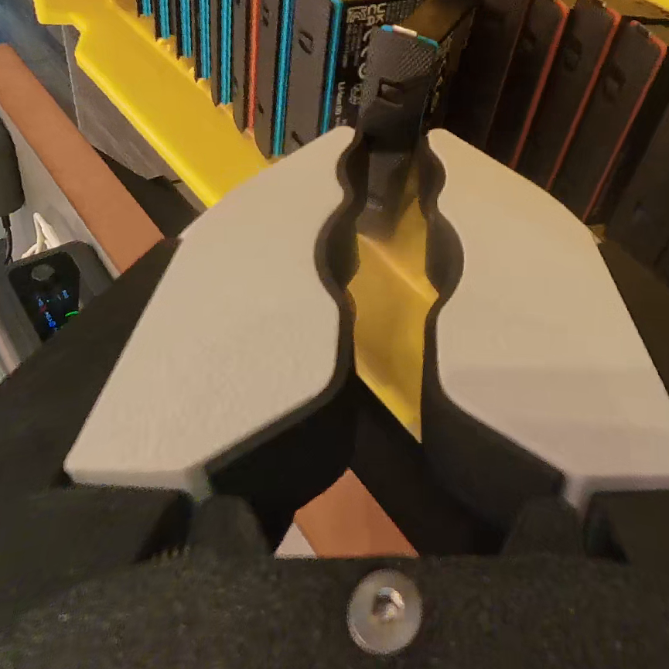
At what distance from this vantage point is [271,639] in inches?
2.18

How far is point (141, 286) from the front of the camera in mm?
89

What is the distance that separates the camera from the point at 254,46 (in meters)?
0.162

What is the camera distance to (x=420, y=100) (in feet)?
0.380

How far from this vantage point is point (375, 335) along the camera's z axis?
0.497 feet

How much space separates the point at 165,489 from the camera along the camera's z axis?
6.9cm
